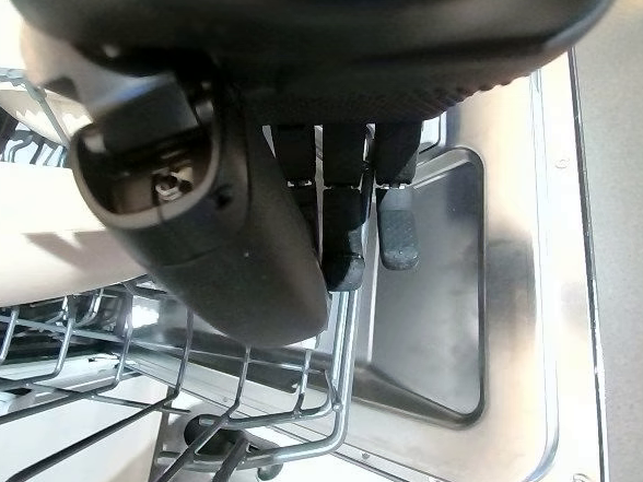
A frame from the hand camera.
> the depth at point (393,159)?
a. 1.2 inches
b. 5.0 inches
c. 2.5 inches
b
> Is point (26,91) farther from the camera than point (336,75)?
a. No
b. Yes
b
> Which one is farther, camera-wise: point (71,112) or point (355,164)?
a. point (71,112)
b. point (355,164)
a
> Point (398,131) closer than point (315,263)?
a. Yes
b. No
b
